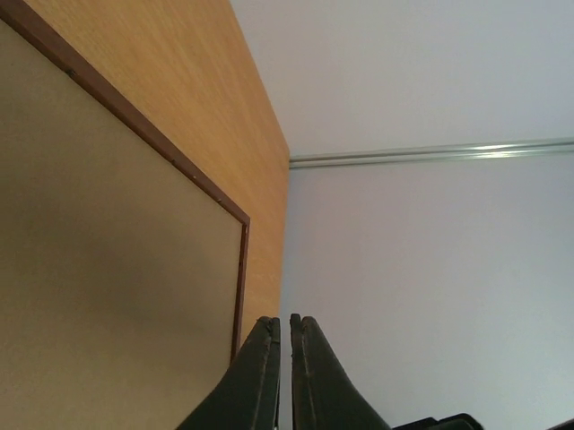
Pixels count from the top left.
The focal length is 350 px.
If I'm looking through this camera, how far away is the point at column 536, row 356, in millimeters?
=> Along the camera's viewing axis, the point at column 536, row 356 is 667mm out.
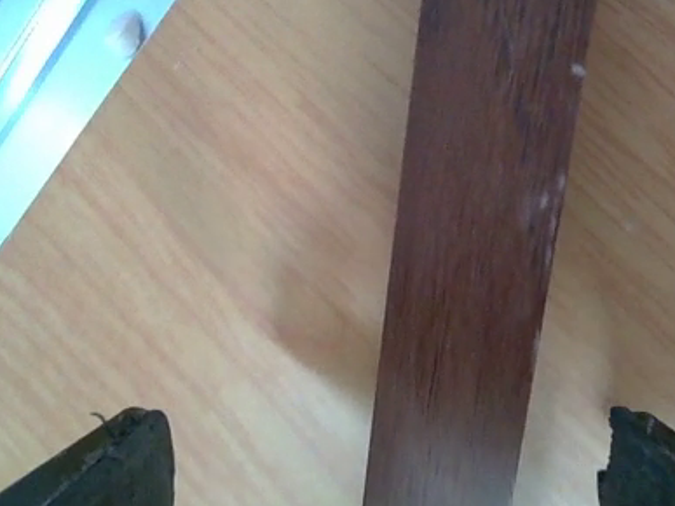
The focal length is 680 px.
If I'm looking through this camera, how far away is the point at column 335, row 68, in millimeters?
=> Along the camera's viewing axis, the point at column 335, row 68 is 106mm out.
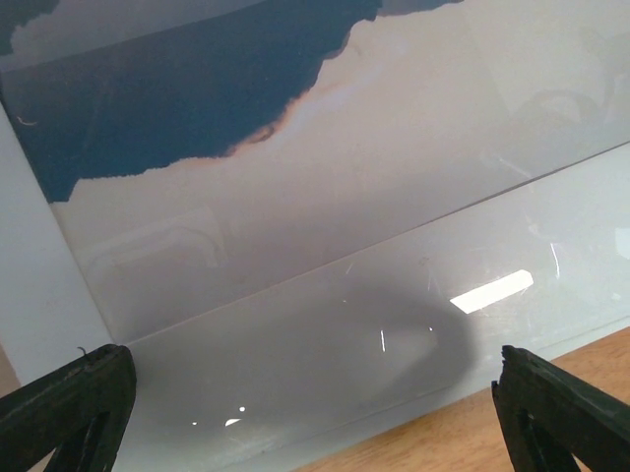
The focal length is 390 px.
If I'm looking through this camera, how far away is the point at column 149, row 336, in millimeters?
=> Along the camera's viewing axis, the point at column 149, row 336 is 98mm out.
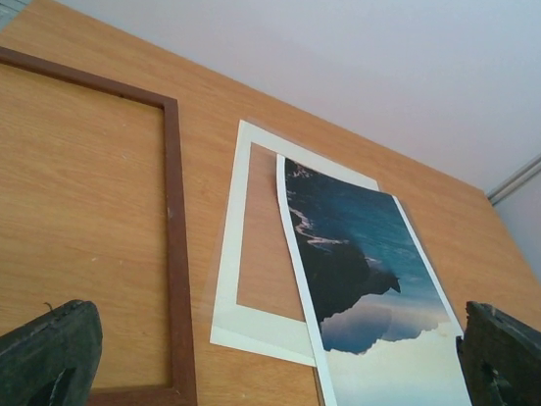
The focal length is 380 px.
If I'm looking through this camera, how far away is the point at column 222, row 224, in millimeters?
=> Along the camera's viewing axis, the point at column 222, row 224 is 496mm out.
